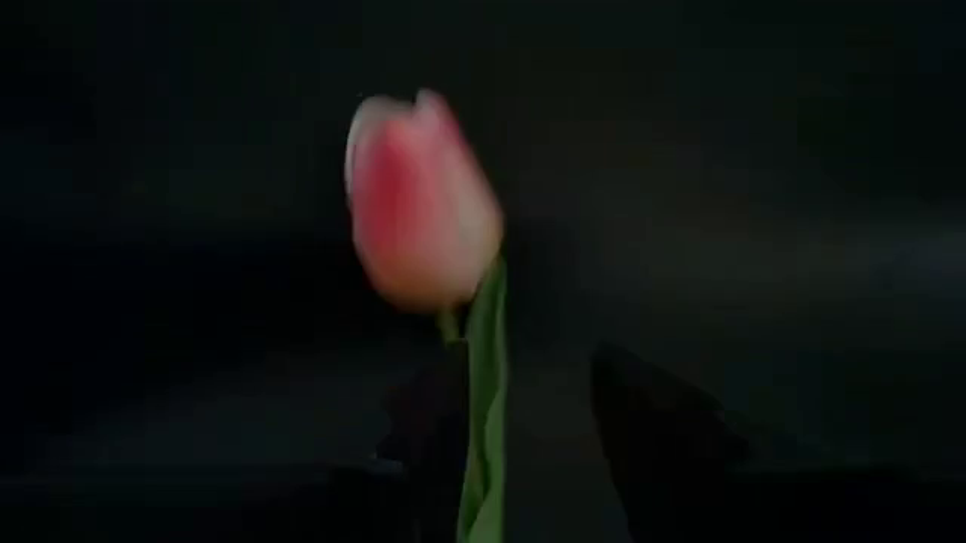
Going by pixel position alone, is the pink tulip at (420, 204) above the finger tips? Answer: Yes.
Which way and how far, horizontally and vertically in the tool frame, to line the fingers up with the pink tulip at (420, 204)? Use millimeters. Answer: 26 mm left, 31 mm up.
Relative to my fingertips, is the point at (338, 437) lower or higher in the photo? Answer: Lower.
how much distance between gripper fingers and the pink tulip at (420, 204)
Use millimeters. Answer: 46 mm.
